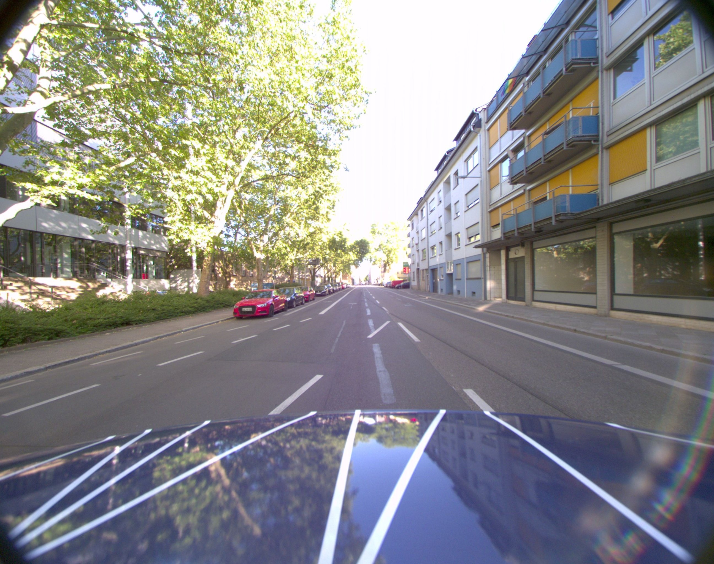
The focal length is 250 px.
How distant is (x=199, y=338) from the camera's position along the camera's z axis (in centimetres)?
860

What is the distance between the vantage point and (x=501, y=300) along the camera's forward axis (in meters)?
16.1

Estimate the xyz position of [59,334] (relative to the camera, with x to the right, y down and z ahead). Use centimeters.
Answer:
(-867, 145, 728)

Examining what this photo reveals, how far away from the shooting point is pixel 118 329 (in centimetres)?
903

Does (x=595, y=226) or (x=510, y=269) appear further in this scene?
(x=510, y=269)

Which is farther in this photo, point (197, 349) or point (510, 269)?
point (510, 269)

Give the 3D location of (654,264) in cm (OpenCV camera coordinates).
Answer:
(1500, -103, 1271)

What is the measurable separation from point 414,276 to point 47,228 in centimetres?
4011

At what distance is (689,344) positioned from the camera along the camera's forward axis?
5.80 metres

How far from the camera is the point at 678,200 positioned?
6.59 meters

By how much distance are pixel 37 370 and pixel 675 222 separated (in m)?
16.2

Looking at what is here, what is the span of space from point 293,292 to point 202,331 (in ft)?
29.1

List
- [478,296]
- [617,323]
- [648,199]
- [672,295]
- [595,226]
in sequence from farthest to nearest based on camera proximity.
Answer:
[478,296] > [672,295] > [595,226] > [617,323] > [648,199]

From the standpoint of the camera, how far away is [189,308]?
42.1 ft

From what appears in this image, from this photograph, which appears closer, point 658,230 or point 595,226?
point 658,230

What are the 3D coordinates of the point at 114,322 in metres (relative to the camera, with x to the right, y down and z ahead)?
(-8.62, 1.33, 8.87)

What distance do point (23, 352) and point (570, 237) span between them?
18259 mm

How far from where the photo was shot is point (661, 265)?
1269cm

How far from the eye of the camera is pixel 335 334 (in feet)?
27.3

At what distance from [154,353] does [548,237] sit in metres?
15.5

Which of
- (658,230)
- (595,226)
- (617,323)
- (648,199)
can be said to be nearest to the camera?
(648,199)

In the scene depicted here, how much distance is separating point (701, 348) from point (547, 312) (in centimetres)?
608

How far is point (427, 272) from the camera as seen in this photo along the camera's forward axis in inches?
1348
